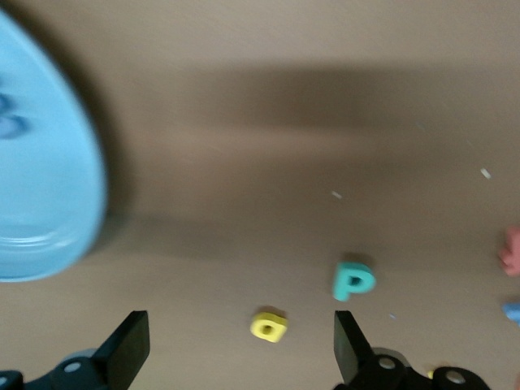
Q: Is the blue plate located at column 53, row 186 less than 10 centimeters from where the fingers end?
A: No.
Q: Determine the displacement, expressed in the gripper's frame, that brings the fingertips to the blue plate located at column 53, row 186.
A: Left 12.8 centimeters, then up 6.6 centimeters, then forward 4.8 centimeters.
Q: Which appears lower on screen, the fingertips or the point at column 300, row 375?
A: The point at column 300, row 375.
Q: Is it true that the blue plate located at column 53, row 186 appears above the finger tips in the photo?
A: Yes.
